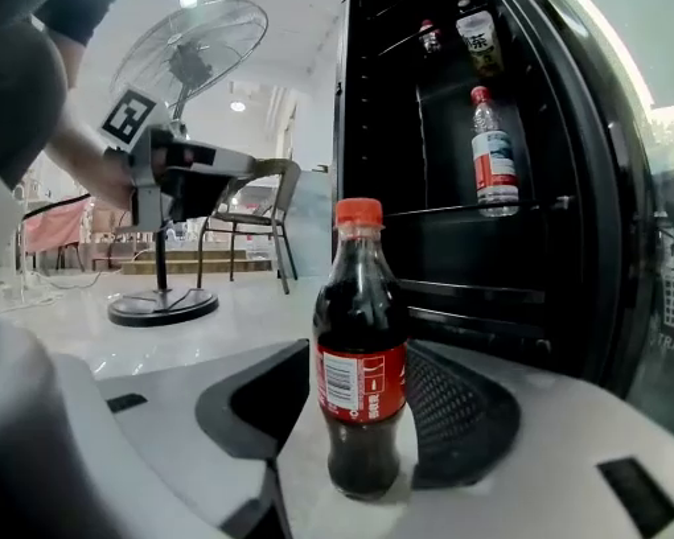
Depth of the fridge at <381, 86> from the viewer? Tell me briefly.
That's 14.4 inches.
Let me know the depth of pixel <526, 297>. Tell me briefly.
Approximately 6.8 inches.
Checking: how far is pixel <212, 255> from my camera right now? Tell me briefly.
About 79.7 inches from the camera.
